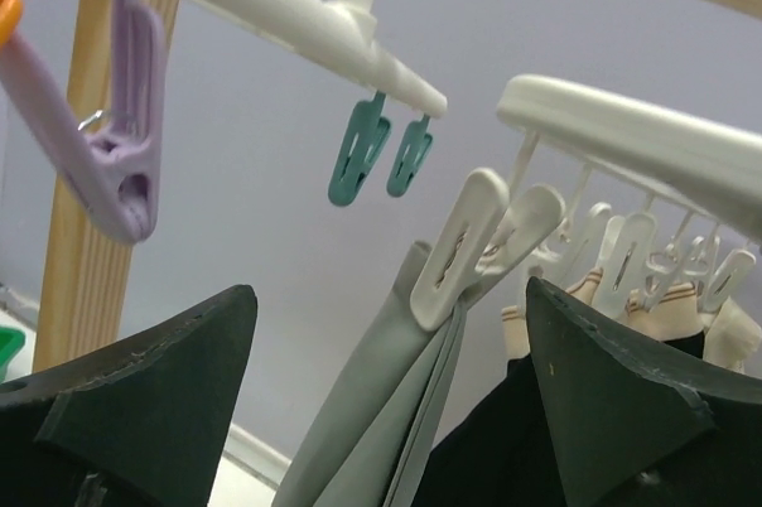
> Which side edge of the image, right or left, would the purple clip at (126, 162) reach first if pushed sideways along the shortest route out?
left
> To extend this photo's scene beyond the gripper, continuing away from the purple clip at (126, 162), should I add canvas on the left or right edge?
right
